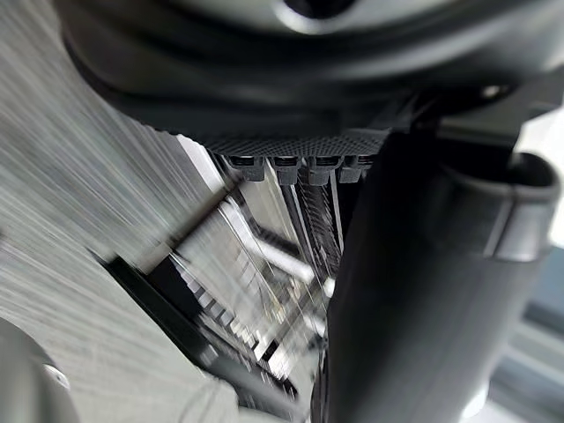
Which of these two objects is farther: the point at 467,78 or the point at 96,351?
the point at 96,351

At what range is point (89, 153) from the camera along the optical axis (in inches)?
24.42

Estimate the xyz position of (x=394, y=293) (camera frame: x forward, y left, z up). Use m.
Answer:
(0.053, -0.020, -0.014)

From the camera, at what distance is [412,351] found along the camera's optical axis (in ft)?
0.17

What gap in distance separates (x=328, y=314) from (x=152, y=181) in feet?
2.72

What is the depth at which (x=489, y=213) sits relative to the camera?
4.3cm

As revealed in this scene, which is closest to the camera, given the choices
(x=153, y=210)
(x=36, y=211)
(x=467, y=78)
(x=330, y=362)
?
(x=467, y=78)

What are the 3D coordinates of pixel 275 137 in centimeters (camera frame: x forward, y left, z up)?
(6.8, 0.5, 2.2)

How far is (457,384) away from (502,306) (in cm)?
2.0

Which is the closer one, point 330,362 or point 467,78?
point 467,78

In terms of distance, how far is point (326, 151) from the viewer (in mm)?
76

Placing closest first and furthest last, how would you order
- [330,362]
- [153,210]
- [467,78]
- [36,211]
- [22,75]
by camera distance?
[467,78] → [330,362] → [22,75] → [36,211] → [153,210]

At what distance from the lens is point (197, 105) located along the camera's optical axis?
2.24 inches

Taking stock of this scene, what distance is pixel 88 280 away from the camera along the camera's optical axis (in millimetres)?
737

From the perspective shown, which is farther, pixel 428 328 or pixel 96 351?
pixel 96 351

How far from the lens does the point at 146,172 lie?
2.454ft

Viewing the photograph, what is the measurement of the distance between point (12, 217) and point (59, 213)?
0.271ft

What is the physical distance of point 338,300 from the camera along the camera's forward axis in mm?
69

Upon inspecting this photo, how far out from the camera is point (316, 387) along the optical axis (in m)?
0.09

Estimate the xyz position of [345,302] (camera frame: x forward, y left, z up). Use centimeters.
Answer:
(6.5, -1.2, -1.9)

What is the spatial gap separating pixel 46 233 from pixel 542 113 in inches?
33.30

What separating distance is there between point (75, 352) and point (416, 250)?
3.533 ft

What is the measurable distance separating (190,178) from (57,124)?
36.5 centimetres
